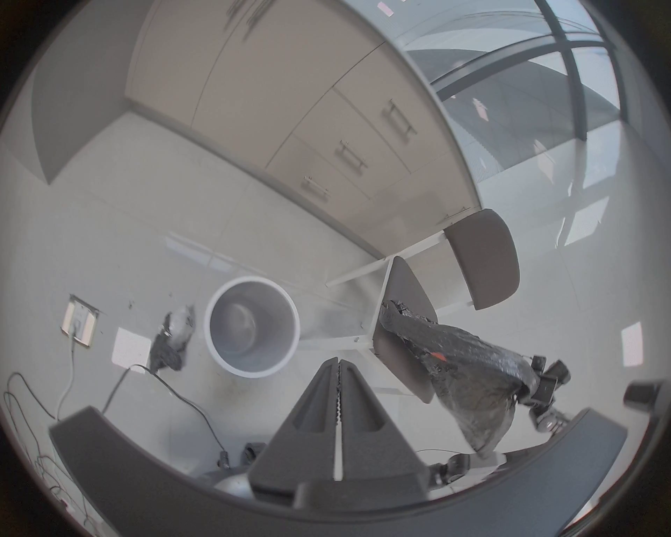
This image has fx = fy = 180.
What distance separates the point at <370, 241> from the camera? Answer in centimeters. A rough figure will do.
Approx. 110 centimeters.
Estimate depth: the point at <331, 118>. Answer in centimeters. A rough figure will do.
Approx. 51 centimeters.
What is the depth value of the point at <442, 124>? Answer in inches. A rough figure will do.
Approx. 18 inches.
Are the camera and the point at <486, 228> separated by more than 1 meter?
No.
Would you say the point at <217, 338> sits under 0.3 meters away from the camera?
No.
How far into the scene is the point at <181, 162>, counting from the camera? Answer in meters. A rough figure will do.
Approx. 0.54 meters.
